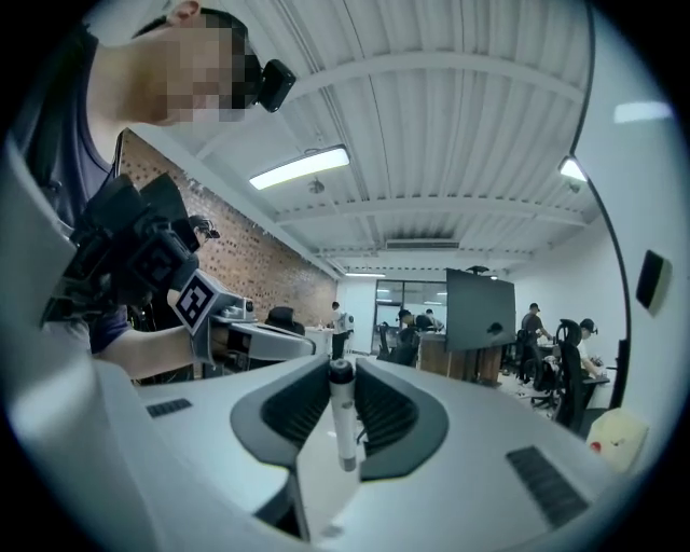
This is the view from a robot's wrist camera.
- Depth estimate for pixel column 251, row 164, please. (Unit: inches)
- Estimated at 68.3 inches.
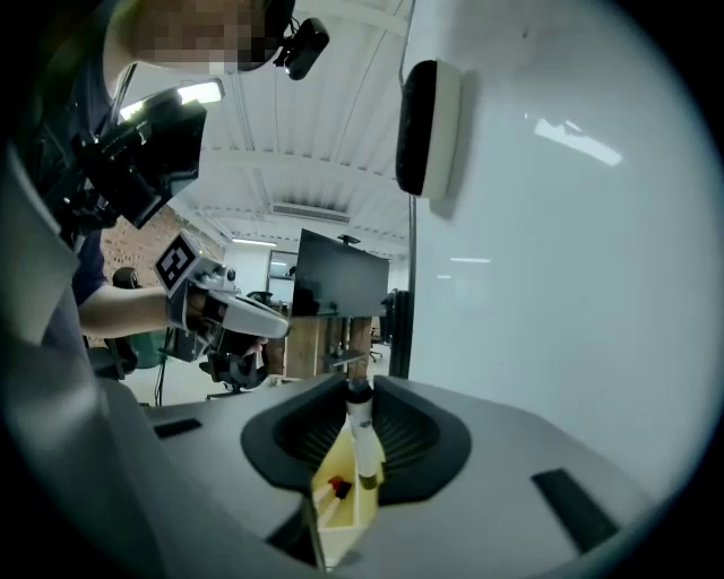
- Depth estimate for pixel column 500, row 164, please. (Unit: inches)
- Estimated at 2.4 inches.
